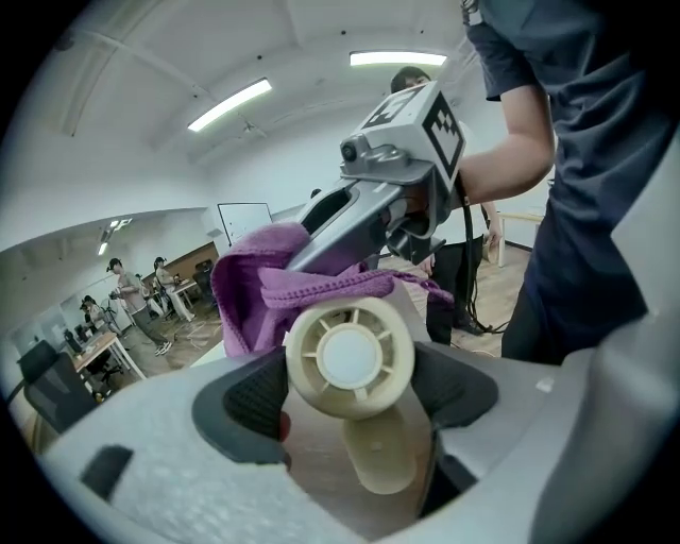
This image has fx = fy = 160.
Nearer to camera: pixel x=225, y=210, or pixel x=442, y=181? Pixel x=442, y=181.
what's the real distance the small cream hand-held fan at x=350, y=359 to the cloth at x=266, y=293 Approx. 2.3 inches.
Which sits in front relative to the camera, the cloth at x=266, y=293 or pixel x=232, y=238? The cloth at x=266, y=293.
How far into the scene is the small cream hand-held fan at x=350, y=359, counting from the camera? Approx. 2.9 inches.
